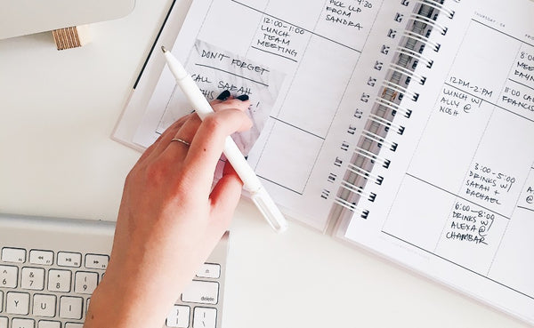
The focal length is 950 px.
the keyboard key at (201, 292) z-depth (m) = 0.657
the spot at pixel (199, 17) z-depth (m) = 0.685
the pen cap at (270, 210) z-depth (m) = 0.658
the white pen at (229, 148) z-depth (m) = 0.634
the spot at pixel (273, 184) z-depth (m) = 0.674
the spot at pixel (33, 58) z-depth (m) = 0.686
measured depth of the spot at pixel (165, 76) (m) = 0.683
